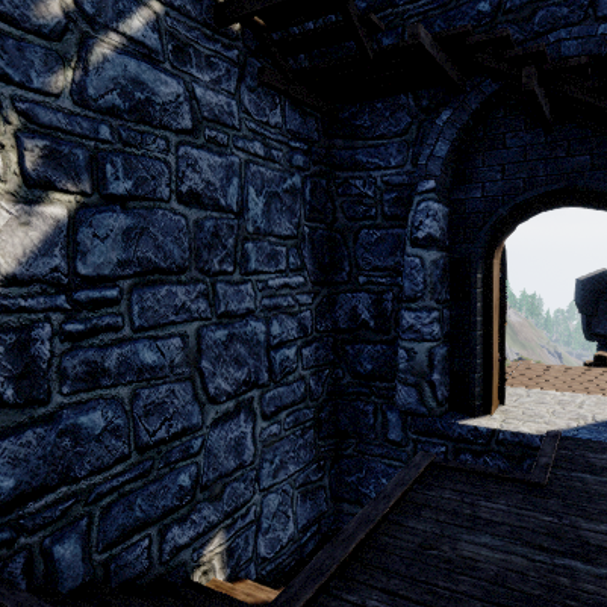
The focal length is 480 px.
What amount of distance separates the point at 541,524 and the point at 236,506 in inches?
122

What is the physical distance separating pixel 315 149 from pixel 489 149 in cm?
222

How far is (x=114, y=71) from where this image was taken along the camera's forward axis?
396 cm

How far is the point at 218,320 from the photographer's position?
5008mm

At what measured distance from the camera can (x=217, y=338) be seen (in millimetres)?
4995

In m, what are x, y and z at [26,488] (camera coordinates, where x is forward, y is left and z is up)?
(3.45, 1.90, -1.28)

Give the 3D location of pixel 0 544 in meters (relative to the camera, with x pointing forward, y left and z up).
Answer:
(3.32, 2.00, -1.60)

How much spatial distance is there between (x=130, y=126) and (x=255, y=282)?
6.71ft

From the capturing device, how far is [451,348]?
637 centimetres

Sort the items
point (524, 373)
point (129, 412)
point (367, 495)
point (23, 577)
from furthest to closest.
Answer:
1. point (524, 373)
2. point (367, 495)
3. point (129, 412)
4. point (23, 577)

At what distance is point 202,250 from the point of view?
480cm

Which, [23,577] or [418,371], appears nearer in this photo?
[23,577]

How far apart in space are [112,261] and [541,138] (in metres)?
4.90

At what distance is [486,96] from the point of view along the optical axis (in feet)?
17.8

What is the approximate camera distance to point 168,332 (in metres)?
4.47

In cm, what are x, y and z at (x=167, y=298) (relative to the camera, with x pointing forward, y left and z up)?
(445, 121, 4)

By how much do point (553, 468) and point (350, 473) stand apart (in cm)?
305

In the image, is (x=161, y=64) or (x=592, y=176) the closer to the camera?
(x=161, y=64)

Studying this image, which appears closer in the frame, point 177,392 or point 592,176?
point 177,392

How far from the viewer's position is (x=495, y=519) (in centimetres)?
366

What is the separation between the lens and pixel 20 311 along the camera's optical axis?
3400mm

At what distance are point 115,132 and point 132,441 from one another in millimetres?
2535

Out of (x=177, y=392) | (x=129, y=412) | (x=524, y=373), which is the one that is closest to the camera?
(x=129, y=412)
